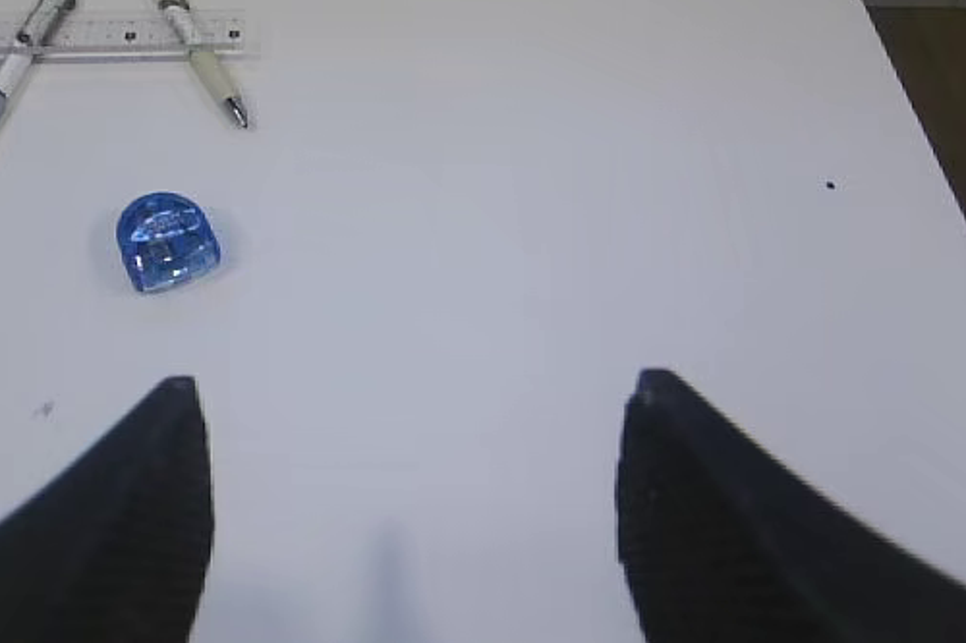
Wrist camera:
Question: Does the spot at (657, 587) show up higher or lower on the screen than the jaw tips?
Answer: lower

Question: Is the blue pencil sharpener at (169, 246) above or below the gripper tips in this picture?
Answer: above

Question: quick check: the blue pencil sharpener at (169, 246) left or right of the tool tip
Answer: left

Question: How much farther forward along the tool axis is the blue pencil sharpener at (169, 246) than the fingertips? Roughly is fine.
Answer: 24 cm

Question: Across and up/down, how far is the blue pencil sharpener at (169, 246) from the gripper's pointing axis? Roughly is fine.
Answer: 9 cm to the left, 10 cm down

